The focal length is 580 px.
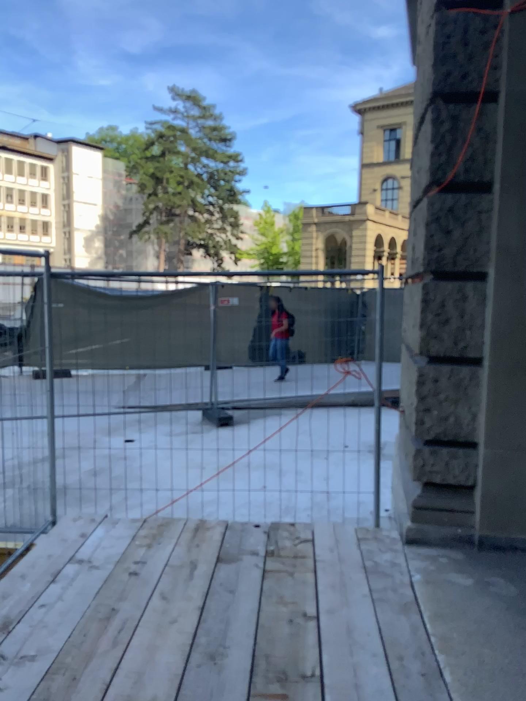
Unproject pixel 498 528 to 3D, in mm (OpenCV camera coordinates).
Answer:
(1400, 1099, 3428)

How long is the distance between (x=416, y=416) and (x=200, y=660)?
73.7 inches

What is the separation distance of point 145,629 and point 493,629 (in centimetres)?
159

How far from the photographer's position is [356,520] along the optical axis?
14.9 feet

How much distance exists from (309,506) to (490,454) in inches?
76.4

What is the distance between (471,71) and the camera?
130 inches

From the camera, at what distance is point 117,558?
3318 mm

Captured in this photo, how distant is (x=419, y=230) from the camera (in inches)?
137

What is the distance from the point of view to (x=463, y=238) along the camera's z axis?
133 inches

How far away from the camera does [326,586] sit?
10.0ft

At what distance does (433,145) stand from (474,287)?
874 millimetres

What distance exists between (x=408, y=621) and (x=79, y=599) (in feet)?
5.26

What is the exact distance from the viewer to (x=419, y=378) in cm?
355

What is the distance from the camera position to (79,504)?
4102 millimetres

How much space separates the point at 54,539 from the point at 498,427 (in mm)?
2719

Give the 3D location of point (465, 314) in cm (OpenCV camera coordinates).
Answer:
(120, -16, 342)

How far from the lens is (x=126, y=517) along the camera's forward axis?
12.7ft

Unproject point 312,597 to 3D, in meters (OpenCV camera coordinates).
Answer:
(0.26, 1.29, 2.94)

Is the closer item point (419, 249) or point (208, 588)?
point (208, 588)
